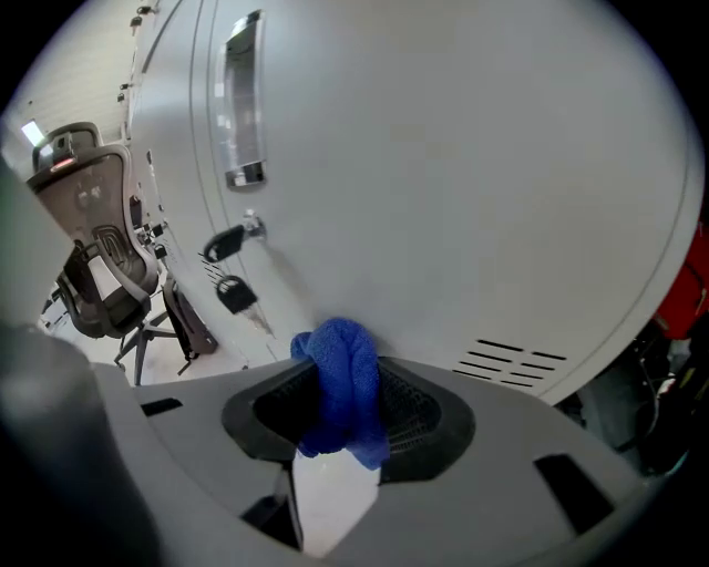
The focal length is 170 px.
What's the distance from my viewpoint to the door panel located at [466, 199]?
Answer:
Roughly 4.7 cm from the viewpoint.
Say whether the spot at pixel [335, 277] sits closer to the lens than the spot at pixel [345, 181] does. Reply YES or NO.
Answer:
NO
What's the distance from my viewpoint to the cloth located at [341, 382]?
Answer:
It's 8.1 cm away.
Estimate the distance that separates the door panel located at [466, 199] and the spot at pixel [335, 277].
Answer:
Just about 7.0 cm.
Report the depth value at the spot at pixel [358, 261].
Answer:
Close to 7.9 cm.
Is it the spot at pixel [280, 237] or the spot at pixel [481, 329] that's closer to the camera?
Answer:
The spot at pixel [481, 329] sits closer.
distance camera the spot at pixel [396, 225]
Answer:
It's 6.3 cm away.
For this image, determine the depth of the spot at pixel [397, 306].
Answer:
Roughly 8.3 cm.
